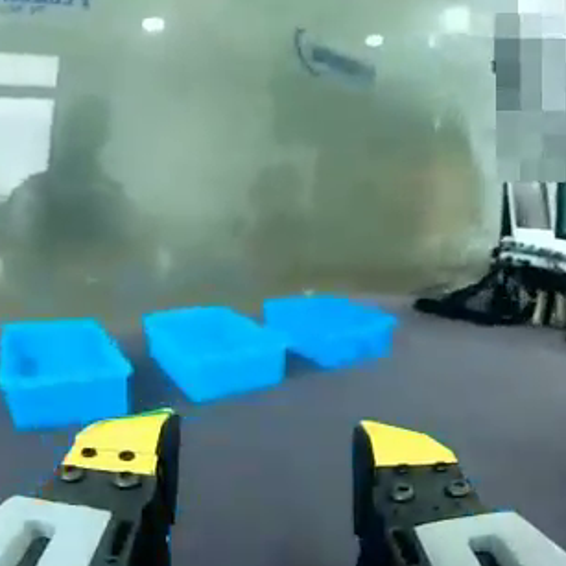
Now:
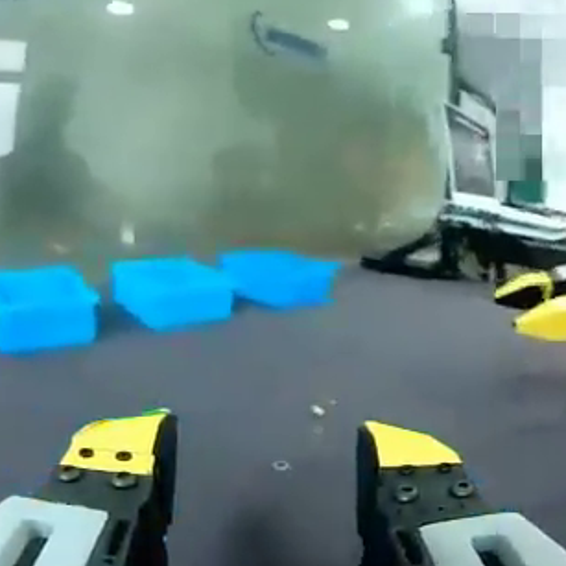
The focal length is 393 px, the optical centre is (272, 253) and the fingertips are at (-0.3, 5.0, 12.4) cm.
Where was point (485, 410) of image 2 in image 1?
[561, 489]
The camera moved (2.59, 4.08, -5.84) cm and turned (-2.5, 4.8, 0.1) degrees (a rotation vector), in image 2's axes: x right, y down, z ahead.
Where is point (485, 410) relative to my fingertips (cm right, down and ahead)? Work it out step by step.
In image 1: (561, 489)
Lens distortion: too large to triangulate
Depth by eye ≈ 26.3 cm
Right of the camera ≈ 17.2 cm
Down from the camera ≈ 12.6 cm
Offset = (right, down, depth) - fingertips = (17.2, 12.6, 26.3) - (-0.3, 5.0, 12.4) = (17.5, 7.6, 13.9) cm
Between the fingers? no
